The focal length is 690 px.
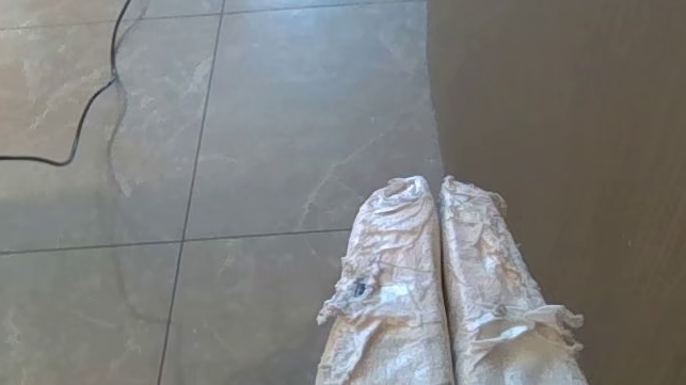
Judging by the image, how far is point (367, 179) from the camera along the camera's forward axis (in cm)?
108.2

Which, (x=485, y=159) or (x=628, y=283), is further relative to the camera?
(x=485, y=159)

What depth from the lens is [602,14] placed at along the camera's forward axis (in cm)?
36.6

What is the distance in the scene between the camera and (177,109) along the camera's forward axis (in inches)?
48.80

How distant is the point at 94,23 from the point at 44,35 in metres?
0.100

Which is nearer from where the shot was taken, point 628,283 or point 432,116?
point 628,283

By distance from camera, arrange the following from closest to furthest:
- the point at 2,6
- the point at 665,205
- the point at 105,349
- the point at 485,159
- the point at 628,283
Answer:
1. the point at 665,205
2. the point at 628,283
3. the point at 485,159
4. the point at 105,349
5. the point at 2,6

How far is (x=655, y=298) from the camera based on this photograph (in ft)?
1.017

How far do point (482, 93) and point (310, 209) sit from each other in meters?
0.412

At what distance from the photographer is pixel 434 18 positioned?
109.0 cm

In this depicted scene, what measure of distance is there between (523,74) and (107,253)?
0.700 metres

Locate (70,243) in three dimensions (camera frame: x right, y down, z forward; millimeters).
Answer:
(-402, 77, 1032)

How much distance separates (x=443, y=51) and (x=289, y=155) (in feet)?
1.005

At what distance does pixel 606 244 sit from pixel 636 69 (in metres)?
0.099

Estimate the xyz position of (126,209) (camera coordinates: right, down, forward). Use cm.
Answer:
(-33.3, 2.8, 107.5)

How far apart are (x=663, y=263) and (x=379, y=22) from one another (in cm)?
115.1

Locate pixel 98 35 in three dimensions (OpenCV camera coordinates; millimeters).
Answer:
(-489, -311, 1424)

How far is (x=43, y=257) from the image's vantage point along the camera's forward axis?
40.09 inches

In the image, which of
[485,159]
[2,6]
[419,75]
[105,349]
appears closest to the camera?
[485,159]

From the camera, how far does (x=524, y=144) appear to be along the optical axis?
549 mm

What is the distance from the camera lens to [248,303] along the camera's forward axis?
932 mm

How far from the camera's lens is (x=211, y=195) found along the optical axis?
1085 millimetres

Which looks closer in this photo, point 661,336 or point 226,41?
point 661,336
